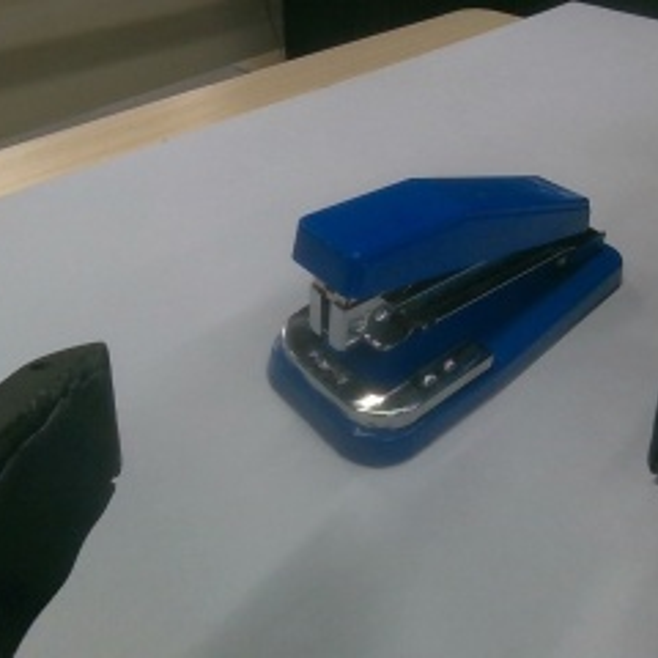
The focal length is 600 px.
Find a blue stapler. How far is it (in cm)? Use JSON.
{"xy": [461, 267], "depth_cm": 16.7}
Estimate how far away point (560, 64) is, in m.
0.390
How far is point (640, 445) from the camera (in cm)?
17.0
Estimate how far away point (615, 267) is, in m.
0.216
